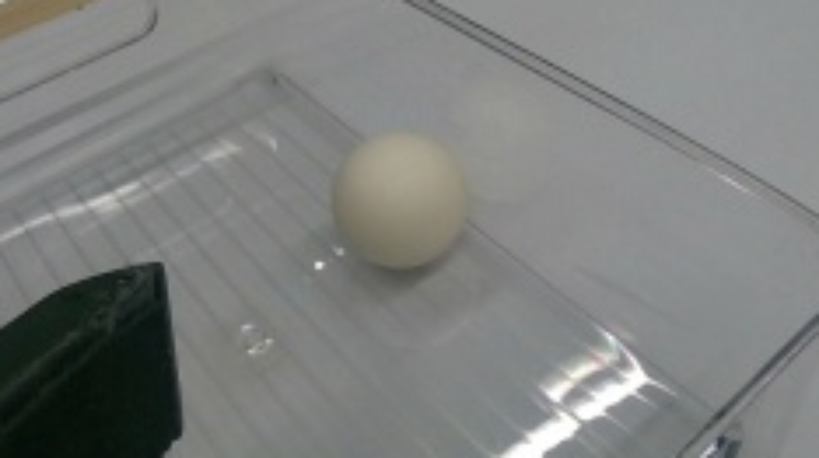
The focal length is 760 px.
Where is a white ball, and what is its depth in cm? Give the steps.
Location: (400, 197)
Edges: (334, 201), (467, 201)
Apparent size = 467 - 334 = 133 px
True size ≈ 4.0 cm
Depth = focal length · true size / apparent size = 760 · 4.0 / 133 = 22.9 cm
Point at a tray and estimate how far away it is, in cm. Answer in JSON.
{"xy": [470, 452], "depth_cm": 20.3}
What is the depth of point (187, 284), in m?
0.25
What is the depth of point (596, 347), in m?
0.22
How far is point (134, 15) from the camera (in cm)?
38.2
